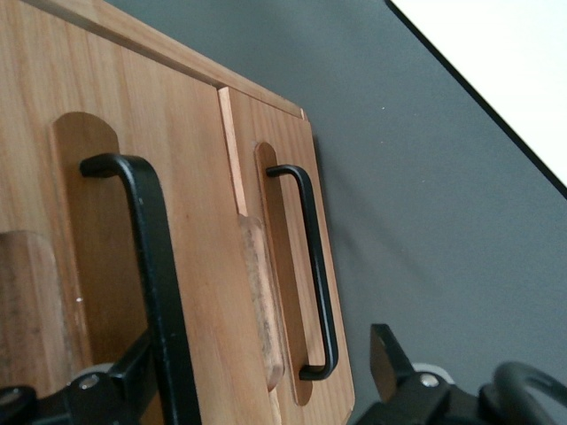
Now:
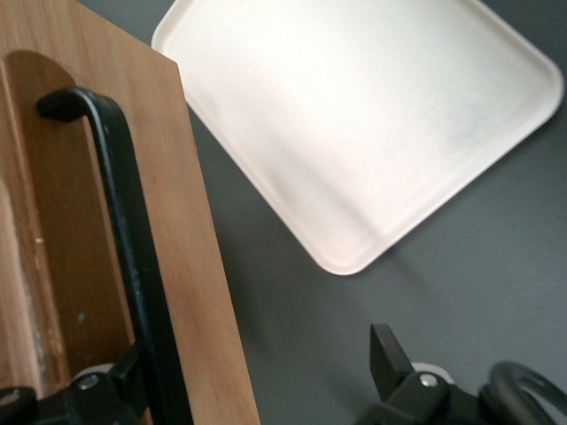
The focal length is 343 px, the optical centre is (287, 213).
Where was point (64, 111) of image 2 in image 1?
moved
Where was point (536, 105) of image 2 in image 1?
out of view
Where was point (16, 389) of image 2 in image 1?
on the gripper
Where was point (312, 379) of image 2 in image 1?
out of view
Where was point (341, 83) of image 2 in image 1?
out of view
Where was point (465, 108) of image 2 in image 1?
out of view
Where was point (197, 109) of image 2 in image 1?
[444, 43]
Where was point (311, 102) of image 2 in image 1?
out of view
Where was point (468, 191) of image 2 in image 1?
out of view
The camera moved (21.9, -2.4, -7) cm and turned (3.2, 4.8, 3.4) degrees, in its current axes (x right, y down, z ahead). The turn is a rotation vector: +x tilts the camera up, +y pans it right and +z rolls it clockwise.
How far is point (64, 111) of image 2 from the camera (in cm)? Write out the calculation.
Match in image 1: it moved, so can't triangulate
Estimated depth ≈ 13.3 cm
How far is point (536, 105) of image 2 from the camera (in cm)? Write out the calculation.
Match in image 1: out of view, so can't triangulate
Estimated depth ≈ 28.8 cm
